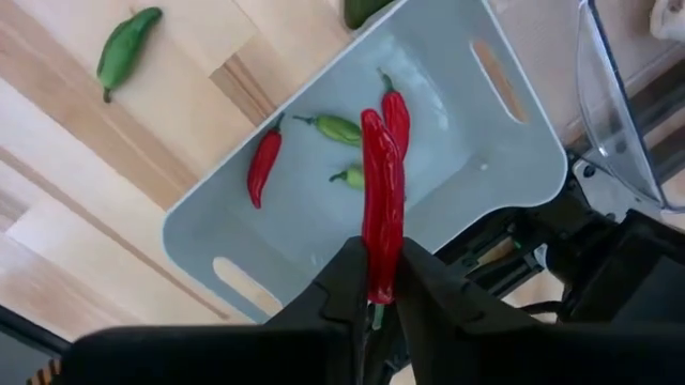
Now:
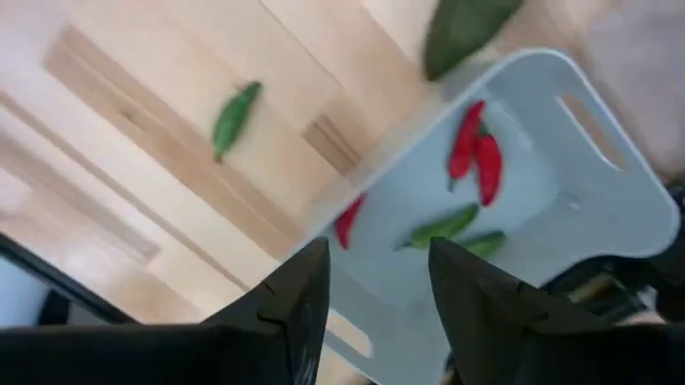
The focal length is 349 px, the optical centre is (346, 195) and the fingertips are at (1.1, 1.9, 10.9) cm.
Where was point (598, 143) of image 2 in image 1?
[505, 98]
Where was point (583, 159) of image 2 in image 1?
[490, 117]
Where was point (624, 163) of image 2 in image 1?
[526, 114]
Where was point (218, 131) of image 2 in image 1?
[105, 61]
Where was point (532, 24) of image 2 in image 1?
out of view
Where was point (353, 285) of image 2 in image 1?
[253, 237]
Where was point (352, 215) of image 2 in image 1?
[266, 167]
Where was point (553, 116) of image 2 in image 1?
[466, 68]
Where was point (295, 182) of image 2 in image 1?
[202, 131]
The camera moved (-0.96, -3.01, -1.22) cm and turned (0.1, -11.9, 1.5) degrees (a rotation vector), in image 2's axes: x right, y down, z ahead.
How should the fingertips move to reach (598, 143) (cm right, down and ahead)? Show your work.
Match in image 1: (505, 98)
Lens distortion: small
Corrected for the turn = (505, 98) rotated by (-0.1, 11.9, -1.5) degrees = (600, 80)
Disparity in y = 80 - 143 = -63 px
Pixels from centre = 80 - 195 = -115 px
Depth = (focal length * move down - pixels from centre * move ahead) / disparity = (349 * (-3.01) - (-115) * (-1.22)) / (-63) = (-1050.49 - 140.3) / (-63) = -1190.79 / (-63) = 18.9 cm
Right of the camera: about 13.8 cm
Down from the camera: about -2.9 cm
Offset = (right, down, depth) - fingertips = (13.8, -2.9, 18.9) - (1.1, 1.9, 10.9) = (12.7, -4.8, 8.0) cm
If I closed now, would that point be between the fingertips? no
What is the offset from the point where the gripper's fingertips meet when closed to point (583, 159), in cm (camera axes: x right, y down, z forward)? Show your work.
Match in image 1: (490, 117)
Lens distortion: small
Corrected for the turn = (490, 117) rotated by (-0.1, 11.9, -1.5) degrees = (582, 103)
Disparity in y = 103 - 159 = -56 px
Pixels from centre = 103 - 195 = -92 px
Depth = (focal length * move down - pixels from centre * move ahead) / disparity = (349 * (-3.01) - (-92) * (-1.22)) / (-56) = (-1050.49 - 112.24) / (-56) = -1162.73 / (-56) = 20.8 cm
Right of the camera: about 14.3 cm
Down from the camera: about -2.2 cm
Offset = (right, down, depth) - fingertips = (14.3, -2.2, 20.8) - (1.1, 1.9, 10.9) = (13.2, -4.1, 9.9) cm
If I closed now, would that point be between the fingertips? no
